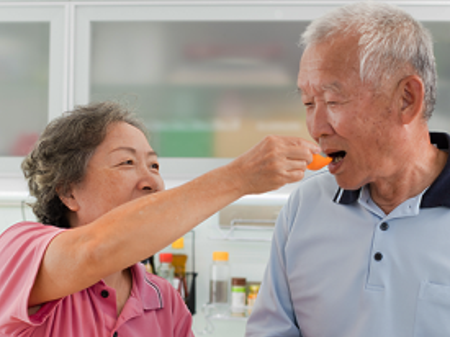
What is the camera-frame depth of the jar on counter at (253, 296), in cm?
267.4
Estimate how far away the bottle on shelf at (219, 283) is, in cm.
270.5
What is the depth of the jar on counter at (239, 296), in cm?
263.1
